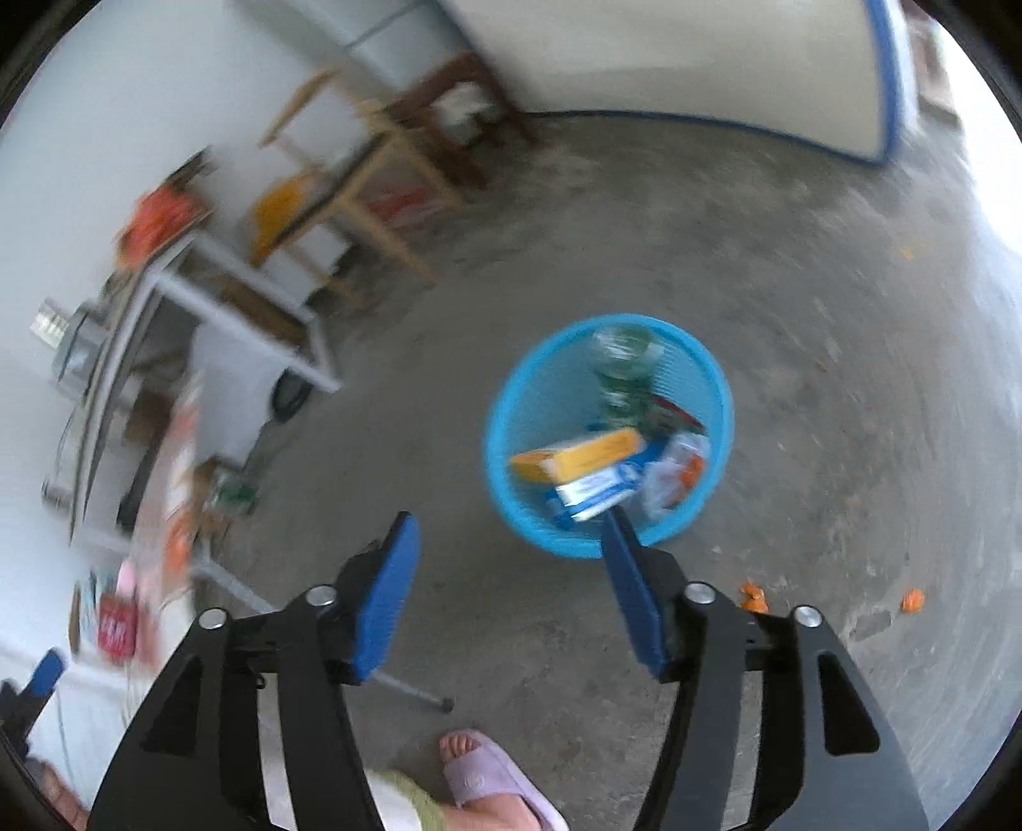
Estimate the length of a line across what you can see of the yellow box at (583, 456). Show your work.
Actual span ≈ 13.9 cm
Opposite edges: (518, 475), (642, 439)
Apparent span = √((642 − 518)² + (475 − 439)²) = 129 px
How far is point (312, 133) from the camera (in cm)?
150.1
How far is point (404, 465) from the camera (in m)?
0.815
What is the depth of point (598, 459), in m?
0.390
